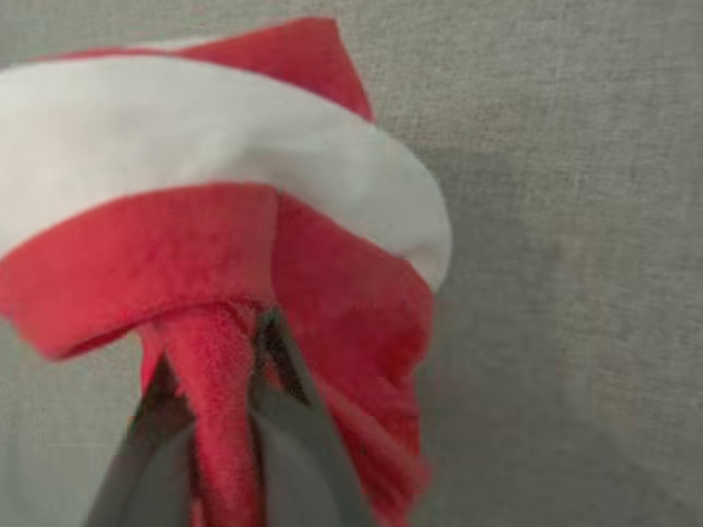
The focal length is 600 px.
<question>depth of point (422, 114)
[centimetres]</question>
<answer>about 20 centimetres</answer>
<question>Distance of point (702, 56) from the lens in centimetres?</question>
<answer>about 16 centimetres</answer>
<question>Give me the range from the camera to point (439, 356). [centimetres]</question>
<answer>about 19 centimetres</answer>
